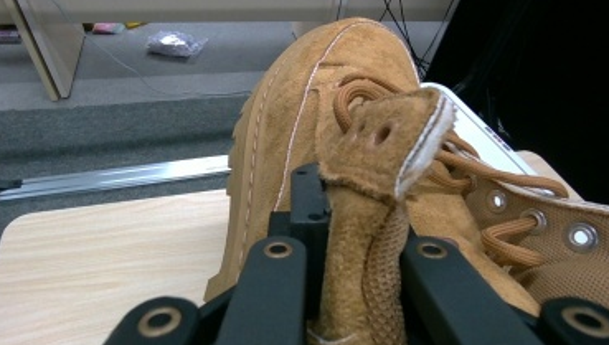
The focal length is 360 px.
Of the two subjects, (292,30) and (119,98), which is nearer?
(119,98)

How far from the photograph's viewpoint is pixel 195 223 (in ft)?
1.478

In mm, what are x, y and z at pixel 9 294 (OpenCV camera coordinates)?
(-308, 127, 368)

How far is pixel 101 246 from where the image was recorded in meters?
0.415

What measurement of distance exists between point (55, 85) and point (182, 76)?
0.548m

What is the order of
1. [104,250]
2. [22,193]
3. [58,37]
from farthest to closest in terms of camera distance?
1. [58,37]
2. [22,193]
3. [104,250]

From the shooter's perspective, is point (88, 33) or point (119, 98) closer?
point (119, 98)

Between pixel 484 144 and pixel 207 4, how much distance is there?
1.412 metres

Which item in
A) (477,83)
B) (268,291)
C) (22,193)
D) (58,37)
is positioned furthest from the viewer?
(58,37)

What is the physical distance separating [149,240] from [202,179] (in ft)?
3.024

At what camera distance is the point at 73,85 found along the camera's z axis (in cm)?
164.8

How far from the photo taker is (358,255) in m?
0.075

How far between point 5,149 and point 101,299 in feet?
4.428

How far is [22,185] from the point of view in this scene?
3.975 feet

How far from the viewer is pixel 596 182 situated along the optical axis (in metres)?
1.084

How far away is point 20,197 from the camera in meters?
1.183

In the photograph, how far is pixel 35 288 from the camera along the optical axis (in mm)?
376

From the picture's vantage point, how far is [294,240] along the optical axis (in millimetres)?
75

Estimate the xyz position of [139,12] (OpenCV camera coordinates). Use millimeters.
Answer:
(-669, -649, 1421)

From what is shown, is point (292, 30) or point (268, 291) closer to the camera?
point (268, 291)

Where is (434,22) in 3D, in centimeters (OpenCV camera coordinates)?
(63.5, -73.2, 172.7)

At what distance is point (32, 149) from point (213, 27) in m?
1.260

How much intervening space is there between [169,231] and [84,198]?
97.0 centimetres
